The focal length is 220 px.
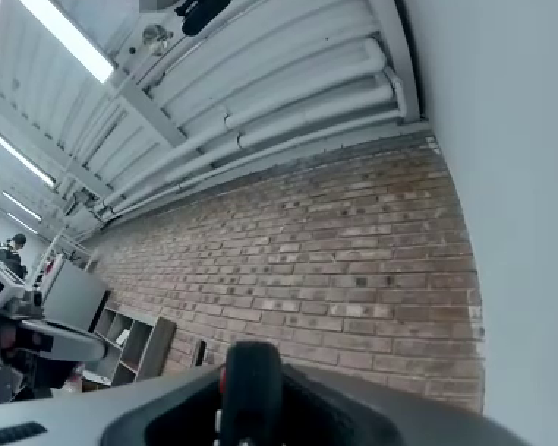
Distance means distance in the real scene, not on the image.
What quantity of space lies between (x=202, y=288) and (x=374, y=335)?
94.3cm

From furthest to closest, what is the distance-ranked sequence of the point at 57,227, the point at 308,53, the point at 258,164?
the point at 57,227 > the point at 258,164 > the point at 308,53

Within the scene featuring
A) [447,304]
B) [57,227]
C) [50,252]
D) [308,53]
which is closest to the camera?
[447,304]

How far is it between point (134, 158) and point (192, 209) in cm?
132.8

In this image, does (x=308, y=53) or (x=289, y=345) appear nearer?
(x=289, y=345)

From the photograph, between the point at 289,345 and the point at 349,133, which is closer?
the point at 289,345

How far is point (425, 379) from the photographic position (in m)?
0.52

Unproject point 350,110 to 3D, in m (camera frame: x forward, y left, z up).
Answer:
(1.158, -0.393, 0.616)

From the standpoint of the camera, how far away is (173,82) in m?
1.61

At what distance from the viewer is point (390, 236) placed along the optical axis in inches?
34.83

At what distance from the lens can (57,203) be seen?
3.48 metres

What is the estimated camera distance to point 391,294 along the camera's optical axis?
738mm

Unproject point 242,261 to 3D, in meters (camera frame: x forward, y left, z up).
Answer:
(1.196, 0.201, -0.208)

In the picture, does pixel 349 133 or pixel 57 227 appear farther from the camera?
pixel 57 227

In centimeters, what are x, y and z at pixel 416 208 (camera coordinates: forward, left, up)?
(90.6, -59.6, 7.6)

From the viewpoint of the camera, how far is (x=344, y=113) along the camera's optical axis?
1.19 metres

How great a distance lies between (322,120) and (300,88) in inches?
8.56

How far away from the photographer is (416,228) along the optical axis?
849mm

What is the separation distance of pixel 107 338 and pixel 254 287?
1205 mm

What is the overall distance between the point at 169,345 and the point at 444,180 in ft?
5.42

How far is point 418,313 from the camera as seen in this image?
65.4 cm

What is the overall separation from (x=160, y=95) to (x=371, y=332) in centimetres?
228.5

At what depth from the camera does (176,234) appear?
1.78 m
